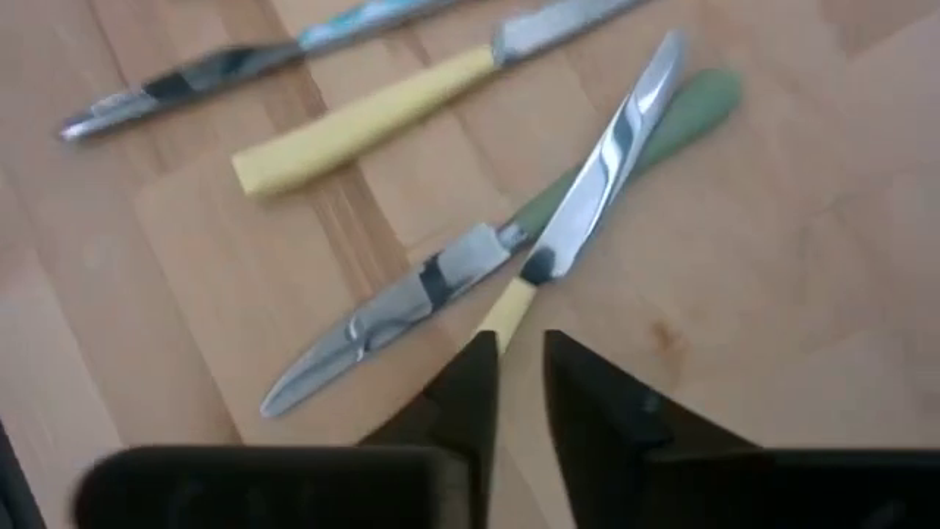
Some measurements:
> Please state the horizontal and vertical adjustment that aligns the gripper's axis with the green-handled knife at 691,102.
Right 0.070 m, up 0.051 m
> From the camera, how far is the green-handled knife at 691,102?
0.175 m
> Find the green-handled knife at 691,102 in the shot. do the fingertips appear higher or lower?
Lower
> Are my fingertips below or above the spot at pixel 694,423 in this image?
Above
